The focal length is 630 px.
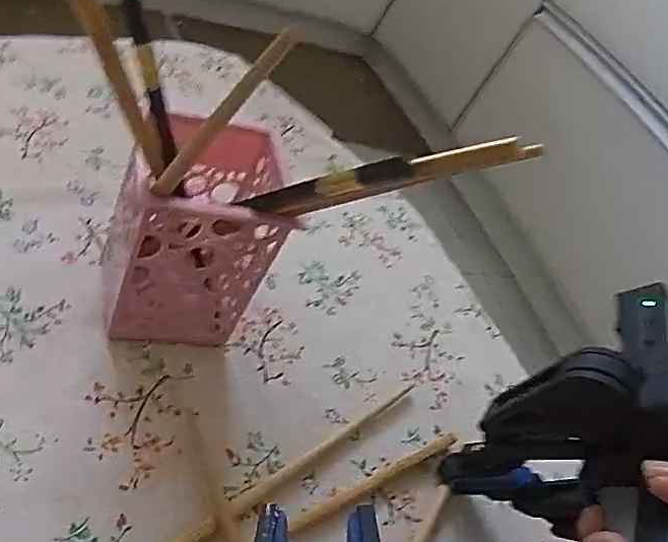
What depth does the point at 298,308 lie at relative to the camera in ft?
1.27

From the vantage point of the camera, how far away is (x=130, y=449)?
0.887ft

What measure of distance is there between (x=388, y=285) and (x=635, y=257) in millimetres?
557

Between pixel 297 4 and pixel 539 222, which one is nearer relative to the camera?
pixel 539 222

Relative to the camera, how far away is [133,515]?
24.8cm

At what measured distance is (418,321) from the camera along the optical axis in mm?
433

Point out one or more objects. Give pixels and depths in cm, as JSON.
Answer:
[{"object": "pink perforated holder", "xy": [193, 258], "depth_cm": 28.1}]

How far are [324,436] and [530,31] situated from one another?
924 millimetres

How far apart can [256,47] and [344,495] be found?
44.30 inches

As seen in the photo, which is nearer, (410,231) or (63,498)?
(63,498)

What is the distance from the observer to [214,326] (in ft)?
1.06

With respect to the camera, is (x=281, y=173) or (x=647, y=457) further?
(x=281, y=173)

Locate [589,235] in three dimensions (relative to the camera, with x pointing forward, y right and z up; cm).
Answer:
(91.0, 39.1, 6.4)

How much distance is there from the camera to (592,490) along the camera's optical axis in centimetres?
23.8

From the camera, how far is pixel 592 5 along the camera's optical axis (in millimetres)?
899

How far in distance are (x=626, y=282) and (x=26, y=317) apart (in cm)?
80.4

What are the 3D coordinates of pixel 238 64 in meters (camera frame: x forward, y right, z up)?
(0.557, -0.087, 0.194)

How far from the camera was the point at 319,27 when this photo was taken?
1346mm
